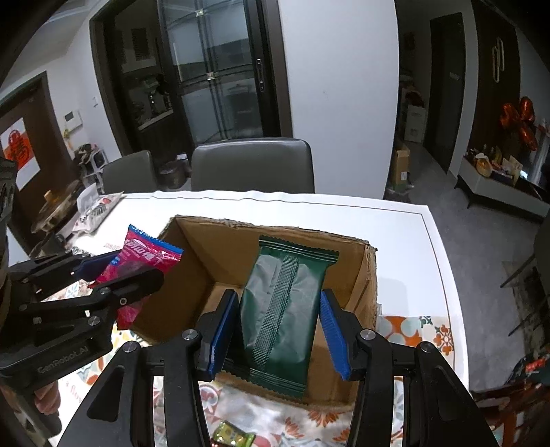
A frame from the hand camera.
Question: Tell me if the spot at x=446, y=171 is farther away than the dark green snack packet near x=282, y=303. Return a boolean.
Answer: True

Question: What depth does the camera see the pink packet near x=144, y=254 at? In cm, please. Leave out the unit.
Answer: 13.1

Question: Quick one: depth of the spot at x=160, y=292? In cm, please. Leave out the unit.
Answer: 22.8

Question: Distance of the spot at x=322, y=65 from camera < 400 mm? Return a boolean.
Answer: False

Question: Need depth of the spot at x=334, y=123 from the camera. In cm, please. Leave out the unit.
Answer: 103.0

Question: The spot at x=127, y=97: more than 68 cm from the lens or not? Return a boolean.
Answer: True

